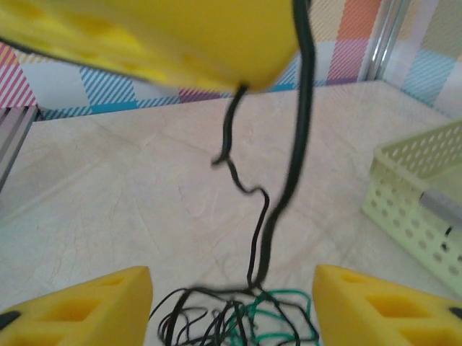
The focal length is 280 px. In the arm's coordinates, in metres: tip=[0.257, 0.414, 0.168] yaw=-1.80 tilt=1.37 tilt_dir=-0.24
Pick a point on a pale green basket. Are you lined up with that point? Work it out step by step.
Pale green basket: at (413, 201)
Spot straight below the gripper: (232, 280)
Gap right in the image ≈ 0.168 m
Gap up in the image ≈ 0.134 m
Image right, in the arm's axes = (cos(yaw), sin(yaw)) = (cos(-1.80), sin(-1.80)) = (-0.227, -0.974)
Image up, in the arm's axes = (-sin(yaw), cos(yaw)) = (0.974, -0.227)
Move = gap right × image right + gap up × image up = 0.168 × (-0.227, -0.974) + 0.134 × (0.974, -0.227) = (0.092, -0.194) m
Goal = tip + move = (0.257, 0.414) + (0.092, -0.194) = (0.349, 0.220) m
Distance to move = √(0.092² + (-0.194)²) = 0.215 m
Lined up (within 0.02 m)? 0.215 ≥ 0.02, so no
